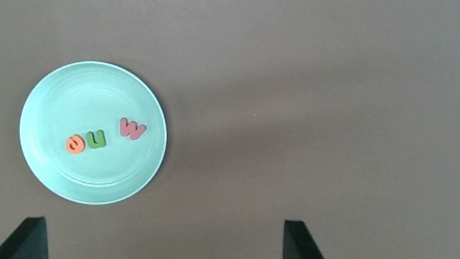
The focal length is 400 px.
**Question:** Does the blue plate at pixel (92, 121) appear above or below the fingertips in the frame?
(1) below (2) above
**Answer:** (2)

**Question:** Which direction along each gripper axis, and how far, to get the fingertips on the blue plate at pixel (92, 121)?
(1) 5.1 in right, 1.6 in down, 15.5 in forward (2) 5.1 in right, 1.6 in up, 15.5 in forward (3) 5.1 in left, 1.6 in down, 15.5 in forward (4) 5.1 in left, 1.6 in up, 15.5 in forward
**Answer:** (3)

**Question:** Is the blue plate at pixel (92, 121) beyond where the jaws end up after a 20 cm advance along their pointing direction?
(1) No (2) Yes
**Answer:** (2)

